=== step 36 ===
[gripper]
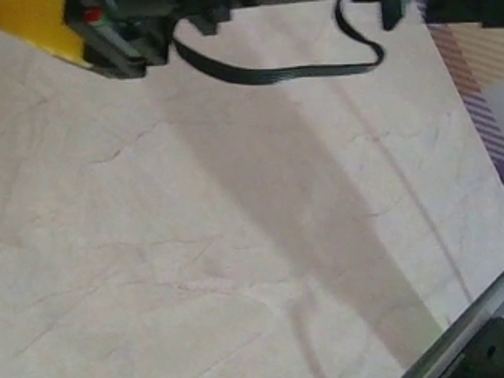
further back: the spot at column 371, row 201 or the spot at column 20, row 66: The spot at column 371, row 201
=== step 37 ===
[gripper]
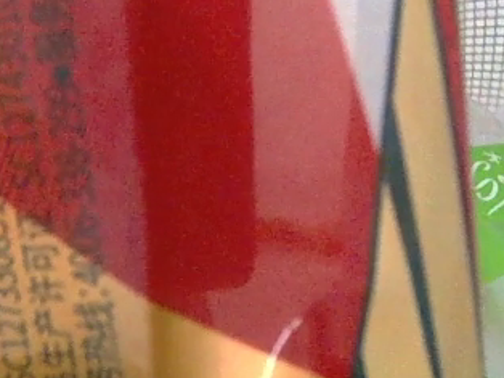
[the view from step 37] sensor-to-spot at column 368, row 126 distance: 5.5 centimeters
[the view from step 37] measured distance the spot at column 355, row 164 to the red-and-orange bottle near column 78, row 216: 2.4 centimeters
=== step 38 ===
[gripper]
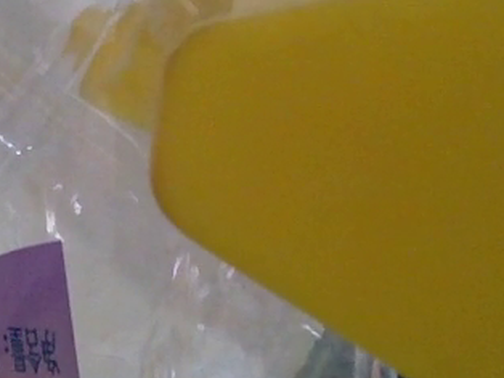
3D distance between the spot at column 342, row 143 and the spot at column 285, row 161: 0.4 centimeters
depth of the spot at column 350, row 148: 3.9 centimeters
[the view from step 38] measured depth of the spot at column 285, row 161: 4.0 centimeters
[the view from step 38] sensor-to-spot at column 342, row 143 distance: 3.9 centimeters
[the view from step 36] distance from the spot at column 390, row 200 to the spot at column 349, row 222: 6.5 centimeters
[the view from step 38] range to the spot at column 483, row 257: 3.9 centimeters
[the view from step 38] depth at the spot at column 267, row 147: 4.0 centimeters
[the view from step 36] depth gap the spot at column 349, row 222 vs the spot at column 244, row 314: 10.0 centimeters
